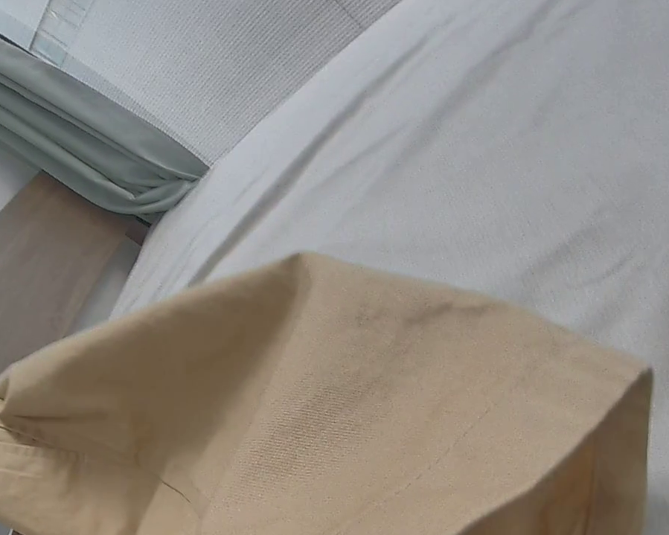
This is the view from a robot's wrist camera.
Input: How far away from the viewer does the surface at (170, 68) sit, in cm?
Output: Around 114.3 cm
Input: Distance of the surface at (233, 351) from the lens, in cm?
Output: Around 16.7 cm
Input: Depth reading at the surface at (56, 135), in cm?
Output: Around 103.2 cm
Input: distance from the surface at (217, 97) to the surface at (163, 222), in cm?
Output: Around 45.5 cm
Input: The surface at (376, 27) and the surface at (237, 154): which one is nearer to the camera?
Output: The surface at (376, 27)
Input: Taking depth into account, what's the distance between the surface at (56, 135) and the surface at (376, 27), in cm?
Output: Around 99.5 cm
